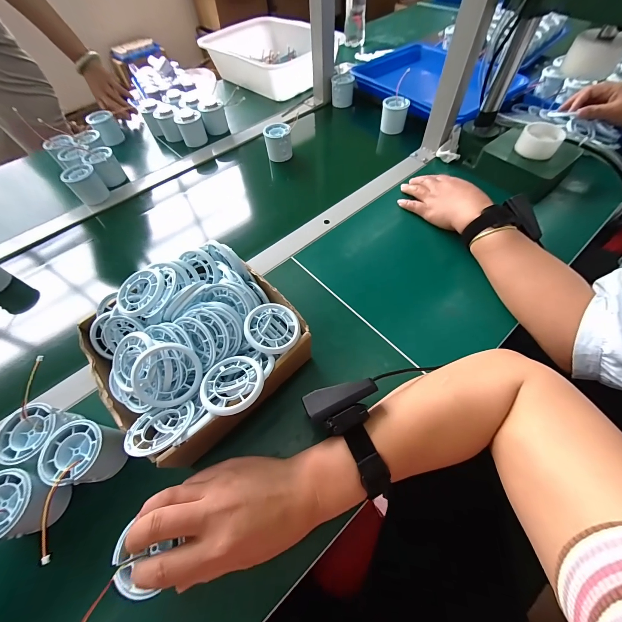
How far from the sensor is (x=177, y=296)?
0.926 ft

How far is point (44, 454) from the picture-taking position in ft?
0.85

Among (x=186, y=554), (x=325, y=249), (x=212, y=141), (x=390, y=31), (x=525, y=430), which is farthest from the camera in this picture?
(x=390, y=31)

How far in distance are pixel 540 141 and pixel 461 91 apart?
156mm

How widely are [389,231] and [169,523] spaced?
0.47 meters

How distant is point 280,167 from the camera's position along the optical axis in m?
0.63

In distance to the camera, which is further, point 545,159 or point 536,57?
point 536,57

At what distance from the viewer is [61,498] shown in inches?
10.77

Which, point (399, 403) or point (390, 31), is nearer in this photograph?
point (399, 403)

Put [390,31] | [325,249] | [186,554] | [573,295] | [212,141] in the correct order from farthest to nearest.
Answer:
[390,31] → [212,141] → [325,249] → [573,295] → [186,554]

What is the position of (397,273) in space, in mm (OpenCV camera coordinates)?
(141, -62, 452)

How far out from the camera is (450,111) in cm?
49.5

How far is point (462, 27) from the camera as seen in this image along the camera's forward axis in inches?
16.13

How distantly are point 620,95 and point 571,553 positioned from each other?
74.6 cm

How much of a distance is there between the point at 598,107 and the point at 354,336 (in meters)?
0.63

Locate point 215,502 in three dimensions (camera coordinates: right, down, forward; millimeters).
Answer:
(-72, 145, 210)

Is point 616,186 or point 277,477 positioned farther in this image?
point 616,186

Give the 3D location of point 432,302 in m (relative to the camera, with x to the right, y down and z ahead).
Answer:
(0.187, -0.012, 0.425)

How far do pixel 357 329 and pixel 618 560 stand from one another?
270mm

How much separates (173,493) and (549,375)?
1.099 feet

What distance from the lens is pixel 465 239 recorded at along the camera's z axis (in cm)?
41.2

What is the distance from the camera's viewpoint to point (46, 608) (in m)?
0.29

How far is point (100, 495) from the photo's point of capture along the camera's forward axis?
334 millimetres
